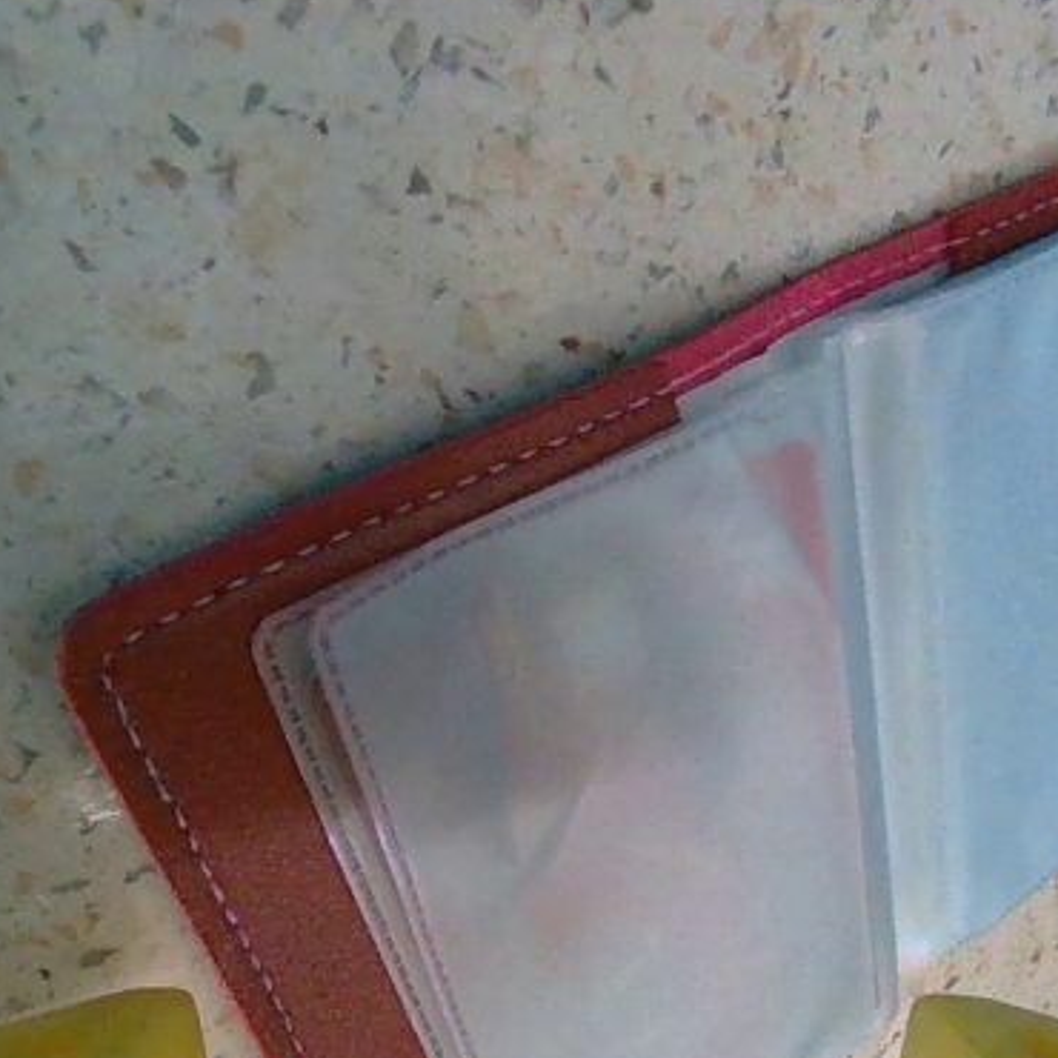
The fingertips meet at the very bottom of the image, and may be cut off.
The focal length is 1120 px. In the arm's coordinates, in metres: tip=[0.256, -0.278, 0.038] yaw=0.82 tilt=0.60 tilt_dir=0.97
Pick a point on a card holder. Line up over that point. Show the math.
Card holder: pixel (221, 816)
Spot straight below the gripper: (442, 934)
Error right in the picture ≈ -0.019 m
Error up in the picture ≈ 0.018 m
Picture right, in the arm's axes = (cos(yaw), sin(yaw)) = (cos(0.82), sin(0.82)) = (0.682, 0.731)
Picture up, in the arm's axes = (-sin(yaw), cos(yaw)) = (-0.731, 0.682)
Move = error right * picture right + error up * picture up = -0.019 * (0.682, 0.731) + 0.018 * (-0.731, 0.682) = (-0.026, -0.002) m
Goal = tip + move = (0.256, -0.278) + (-0.026, -0.002) = (0.230, -0.280) m
Distance to move = sqrt((-0.026)^2 + (-0.002)^2) = 0.026 m
Lined up already (within 0.02 m)? 0.026 >= 0.02, so no
